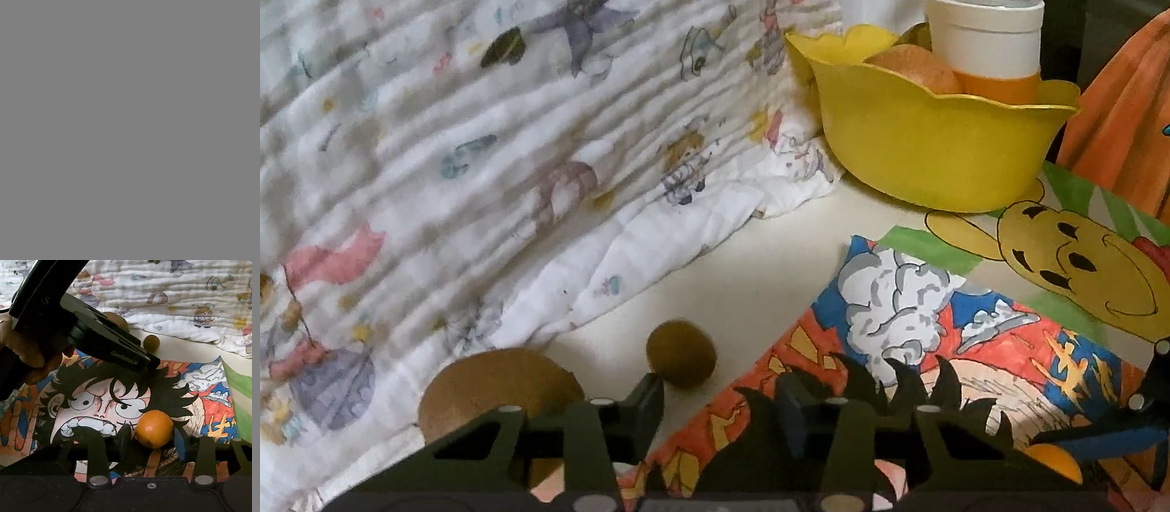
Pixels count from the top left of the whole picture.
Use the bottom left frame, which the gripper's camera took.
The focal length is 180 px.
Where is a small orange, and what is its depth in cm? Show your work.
Position in the image: (155, 428)
Endpoints: (149, 448), (161, 411)
Apparent size = sqrt((161 - 149)**2 + (448 - 411)**2) = 39 px
Real size ~ 3.5 cm
Depth = focal length * real size / apparent size = 180 * 3.5 / 39 = 16.2 cm
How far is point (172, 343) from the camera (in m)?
0.301
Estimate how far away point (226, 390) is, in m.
0.182
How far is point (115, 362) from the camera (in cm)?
15.0
